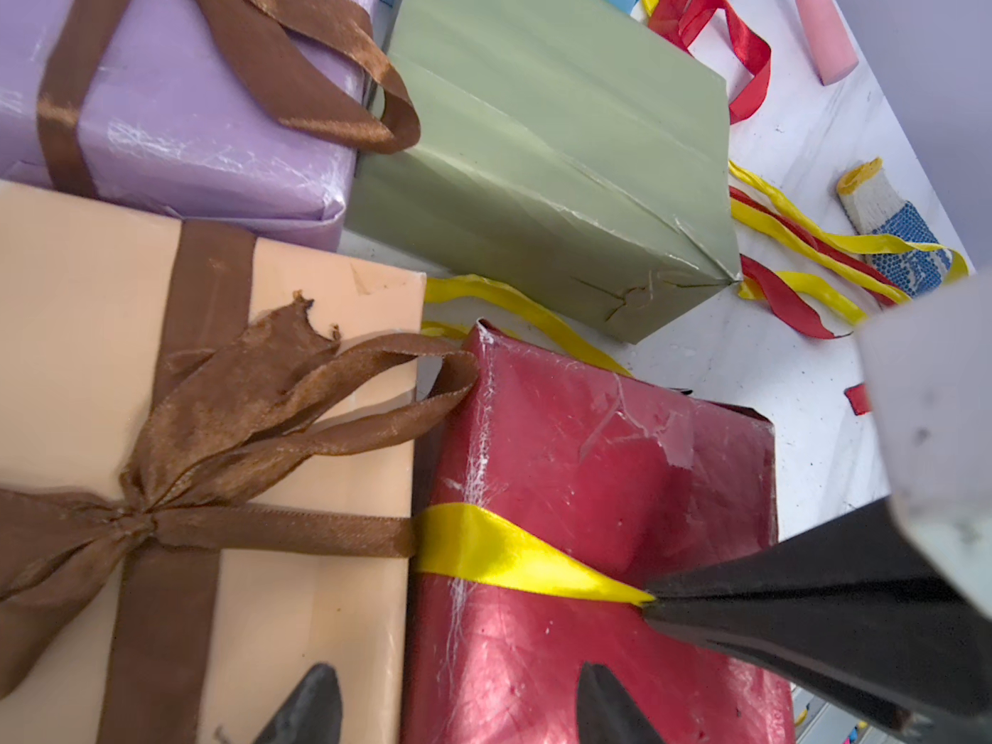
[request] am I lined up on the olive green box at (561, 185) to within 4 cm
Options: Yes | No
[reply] No
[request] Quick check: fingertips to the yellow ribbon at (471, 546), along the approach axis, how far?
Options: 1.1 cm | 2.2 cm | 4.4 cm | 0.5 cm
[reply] 4.4 cm
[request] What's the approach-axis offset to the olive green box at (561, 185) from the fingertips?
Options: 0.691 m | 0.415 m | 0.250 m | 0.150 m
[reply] 0.150 m
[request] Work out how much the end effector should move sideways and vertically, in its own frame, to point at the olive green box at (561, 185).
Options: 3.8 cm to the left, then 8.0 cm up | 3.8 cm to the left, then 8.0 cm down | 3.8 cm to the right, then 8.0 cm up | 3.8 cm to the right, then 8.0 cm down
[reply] 3.8 cm to the right, then 8.0 cm up
